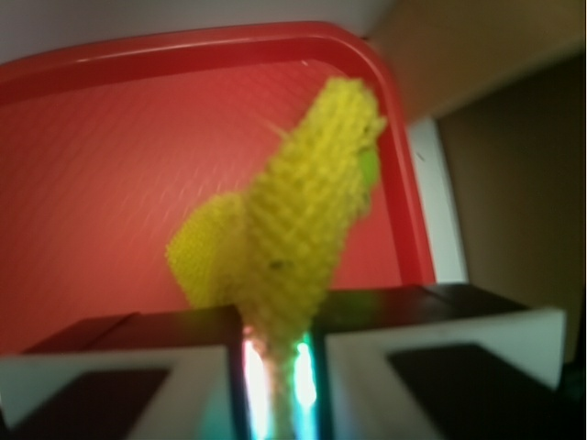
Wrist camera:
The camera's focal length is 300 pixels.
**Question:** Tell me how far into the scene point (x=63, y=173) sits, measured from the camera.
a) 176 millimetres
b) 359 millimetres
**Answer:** a

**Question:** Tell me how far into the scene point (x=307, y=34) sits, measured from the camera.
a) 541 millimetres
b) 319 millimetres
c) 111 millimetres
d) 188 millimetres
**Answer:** d

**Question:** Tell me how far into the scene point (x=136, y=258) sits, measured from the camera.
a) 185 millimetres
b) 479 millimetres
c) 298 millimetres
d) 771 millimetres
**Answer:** a

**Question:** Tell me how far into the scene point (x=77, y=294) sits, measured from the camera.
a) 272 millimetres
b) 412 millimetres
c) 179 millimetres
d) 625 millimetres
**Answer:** c

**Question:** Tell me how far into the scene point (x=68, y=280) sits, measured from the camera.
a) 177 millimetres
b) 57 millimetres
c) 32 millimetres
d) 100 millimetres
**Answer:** a

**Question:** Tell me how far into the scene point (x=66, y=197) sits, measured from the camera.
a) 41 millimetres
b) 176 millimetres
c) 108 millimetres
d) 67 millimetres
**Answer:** b

